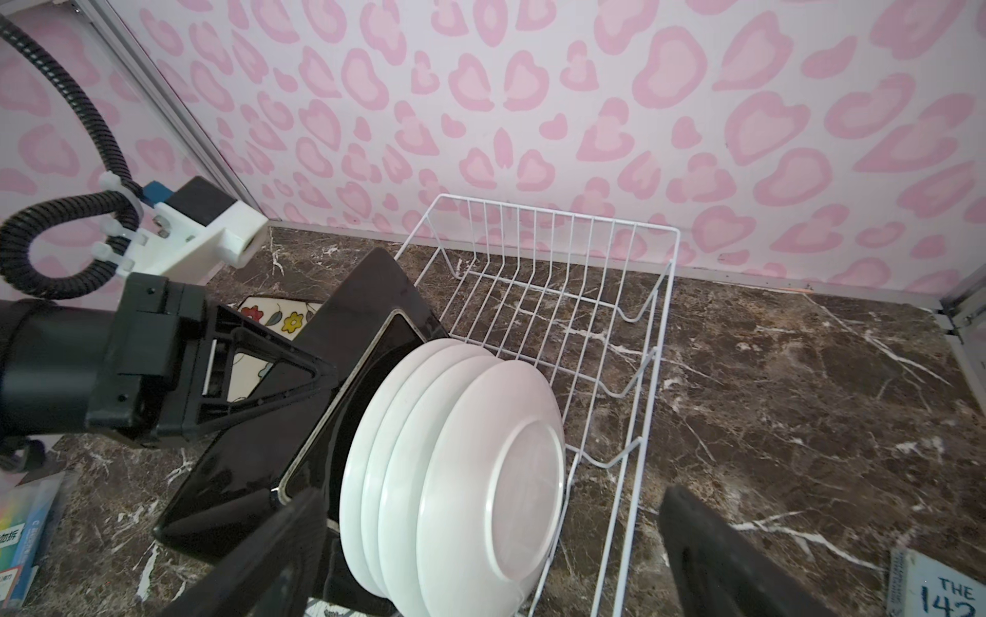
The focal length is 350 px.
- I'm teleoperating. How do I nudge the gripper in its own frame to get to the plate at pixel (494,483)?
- right by 0.5 cm, then down by 11.1 cm, then forward by 9.4 cm
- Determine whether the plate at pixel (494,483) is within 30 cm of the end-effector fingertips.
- yep
